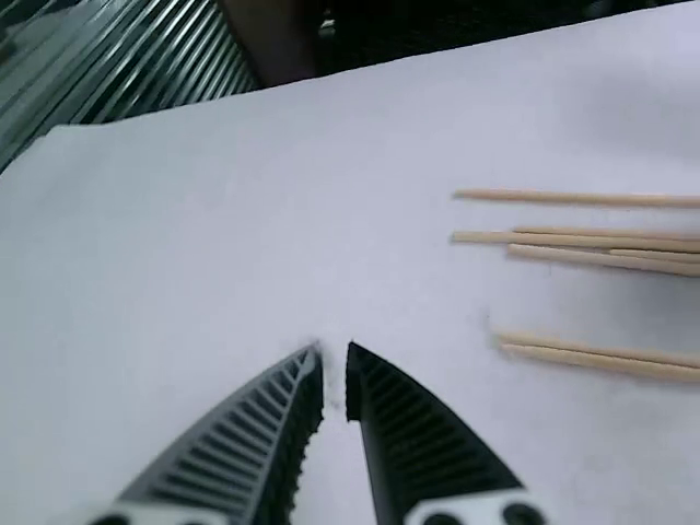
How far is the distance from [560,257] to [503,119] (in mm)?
132

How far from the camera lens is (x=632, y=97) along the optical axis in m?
0.330

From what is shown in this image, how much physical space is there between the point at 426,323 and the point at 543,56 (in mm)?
255

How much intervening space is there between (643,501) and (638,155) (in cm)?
19.9

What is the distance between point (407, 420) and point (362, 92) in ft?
1.220

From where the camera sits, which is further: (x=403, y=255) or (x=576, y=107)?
(x=576, y=107)

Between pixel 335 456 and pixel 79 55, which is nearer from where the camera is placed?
pixel 335 456

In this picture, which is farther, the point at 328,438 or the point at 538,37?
the point at 538,37

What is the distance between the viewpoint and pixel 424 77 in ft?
1.369

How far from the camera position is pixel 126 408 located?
0.939 ft

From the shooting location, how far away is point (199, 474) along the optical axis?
3.40 inches

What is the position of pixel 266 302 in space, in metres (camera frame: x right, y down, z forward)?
(-0.052, 0.024, 0.306)

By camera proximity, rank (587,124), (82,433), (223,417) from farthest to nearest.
(587,124) > (82,433) > (223,417)

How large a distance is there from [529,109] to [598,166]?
0.075 metres

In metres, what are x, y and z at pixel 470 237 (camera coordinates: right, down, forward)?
(0.071, -0.015, 0.292)

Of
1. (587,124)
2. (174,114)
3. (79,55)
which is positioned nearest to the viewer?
(587,124)

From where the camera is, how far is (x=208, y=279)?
33.4cm

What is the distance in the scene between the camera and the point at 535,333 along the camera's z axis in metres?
0.244

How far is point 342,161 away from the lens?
375 millimetres

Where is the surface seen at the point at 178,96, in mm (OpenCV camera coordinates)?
(-292, -283, 843)

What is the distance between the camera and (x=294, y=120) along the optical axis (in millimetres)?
430

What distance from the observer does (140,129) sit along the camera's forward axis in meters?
0.499

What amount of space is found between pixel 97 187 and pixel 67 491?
27.8cm
